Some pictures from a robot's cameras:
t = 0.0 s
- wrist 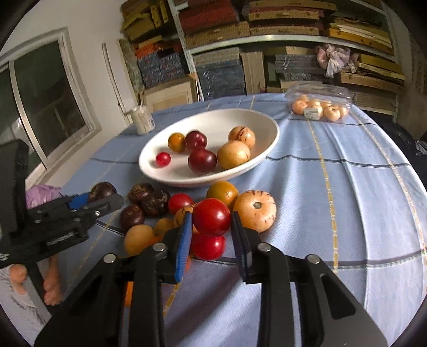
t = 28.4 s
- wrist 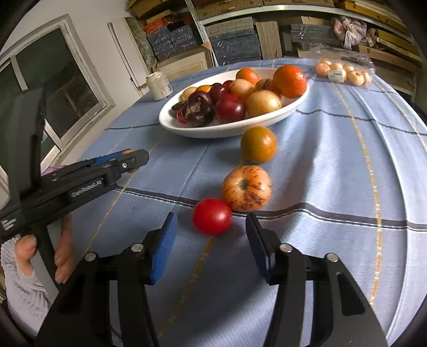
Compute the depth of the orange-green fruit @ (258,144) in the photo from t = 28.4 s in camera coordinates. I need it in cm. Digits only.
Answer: 14.8
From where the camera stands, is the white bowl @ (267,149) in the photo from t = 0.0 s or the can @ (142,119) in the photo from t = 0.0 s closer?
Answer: white bowl
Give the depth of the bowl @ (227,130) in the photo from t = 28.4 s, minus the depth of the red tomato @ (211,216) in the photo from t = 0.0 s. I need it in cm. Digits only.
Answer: 6.0
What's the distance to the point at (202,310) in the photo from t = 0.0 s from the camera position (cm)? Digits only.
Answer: 10.8
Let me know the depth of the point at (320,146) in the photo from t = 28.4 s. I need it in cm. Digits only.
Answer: 14.9
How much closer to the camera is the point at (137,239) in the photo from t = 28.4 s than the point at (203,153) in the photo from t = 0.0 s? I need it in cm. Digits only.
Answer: 7.4
